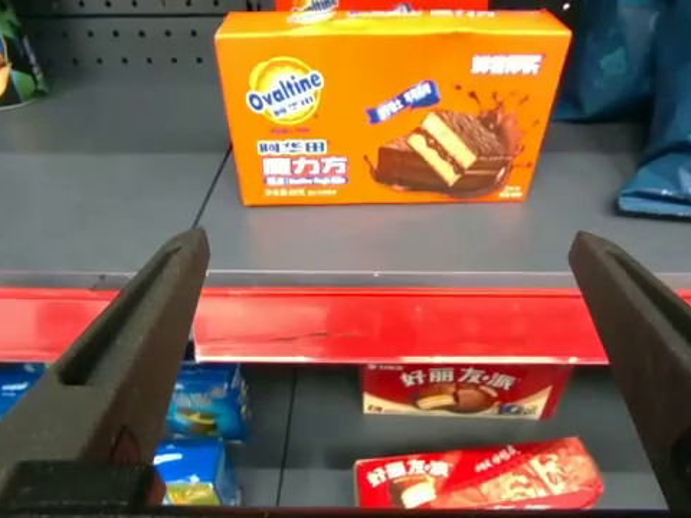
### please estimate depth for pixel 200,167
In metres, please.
around 0.328 m

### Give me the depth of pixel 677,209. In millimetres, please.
around 261 mm

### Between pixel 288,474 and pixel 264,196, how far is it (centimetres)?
around 36.9 cm

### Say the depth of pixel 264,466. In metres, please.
around 0.533 m

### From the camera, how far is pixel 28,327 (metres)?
around 0.254 m

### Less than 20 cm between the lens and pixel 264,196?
no

